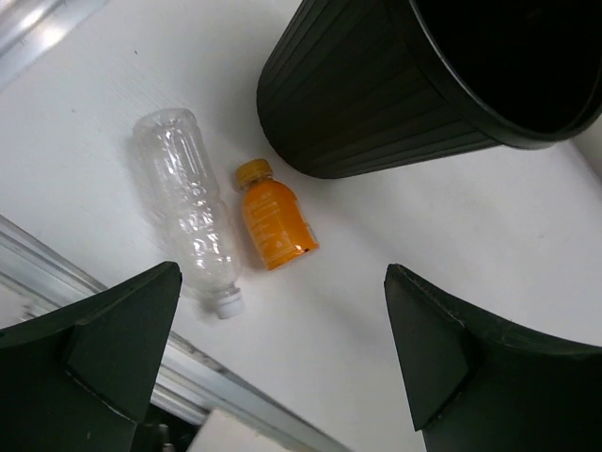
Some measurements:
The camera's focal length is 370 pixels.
Along the horizontal axis of the image, is the bin at x=376, y=104 left or right of the orange bottle? right
In the photo, compared with the orange bottle, is the bin at x=376, y=104 down or up? up
